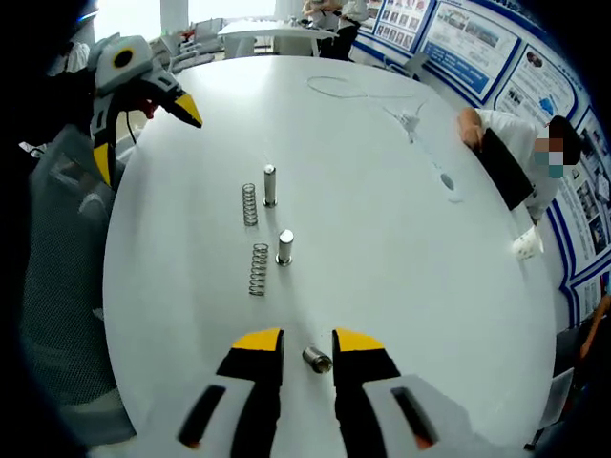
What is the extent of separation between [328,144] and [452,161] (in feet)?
1.075

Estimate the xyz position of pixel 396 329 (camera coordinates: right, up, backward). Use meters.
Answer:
(0.099, -0.106, -0.194)

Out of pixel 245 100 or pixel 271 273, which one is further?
pixel 245 100

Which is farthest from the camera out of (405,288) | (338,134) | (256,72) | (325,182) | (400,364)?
(256,72)

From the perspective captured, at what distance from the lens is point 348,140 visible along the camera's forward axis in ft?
1.042

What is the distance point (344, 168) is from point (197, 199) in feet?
0.688

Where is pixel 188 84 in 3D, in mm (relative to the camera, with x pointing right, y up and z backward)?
(-344, 432, -372)

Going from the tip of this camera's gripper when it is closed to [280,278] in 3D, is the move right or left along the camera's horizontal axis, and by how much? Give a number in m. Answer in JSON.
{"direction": "left", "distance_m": 0.034}

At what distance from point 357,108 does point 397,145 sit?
0.137 meters

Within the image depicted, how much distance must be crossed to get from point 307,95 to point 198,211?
354 mm

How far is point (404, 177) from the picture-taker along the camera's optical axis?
11.83 inches

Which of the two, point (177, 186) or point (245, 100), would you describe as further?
point (245, 100)

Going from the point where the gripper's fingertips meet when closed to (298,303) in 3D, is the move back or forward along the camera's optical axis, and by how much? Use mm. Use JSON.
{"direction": "forward", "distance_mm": 67}

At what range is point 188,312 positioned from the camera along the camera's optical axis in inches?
6.65

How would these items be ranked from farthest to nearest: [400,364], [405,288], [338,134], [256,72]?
[256,72]
[338,134]
[405,288]
[400,364]

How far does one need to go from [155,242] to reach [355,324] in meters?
0.249

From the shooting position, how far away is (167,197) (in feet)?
0.717

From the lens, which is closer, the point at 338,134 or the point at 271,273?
the point at 271,273

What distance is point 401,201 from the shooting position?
27.5 centimetres

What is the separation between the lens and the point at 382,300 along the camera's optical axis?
207 millimetres

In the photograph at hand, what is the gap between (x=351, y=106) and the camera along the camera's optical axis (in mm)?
383

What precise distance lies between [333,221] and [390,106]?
0.432 meters

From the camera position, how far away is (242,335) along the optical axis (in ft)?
0.559

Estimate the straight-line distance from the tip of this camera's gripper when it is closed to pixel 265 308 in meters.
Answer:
0.077

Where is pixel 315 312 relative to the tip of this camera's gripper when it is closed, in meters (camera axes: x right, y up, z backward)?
(0.003, -0.016, -0.066)

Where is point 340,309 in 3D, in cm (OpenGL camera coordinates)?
(3.2, -7.7, -19.6)

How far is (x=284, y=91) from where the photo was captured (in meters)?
0.375
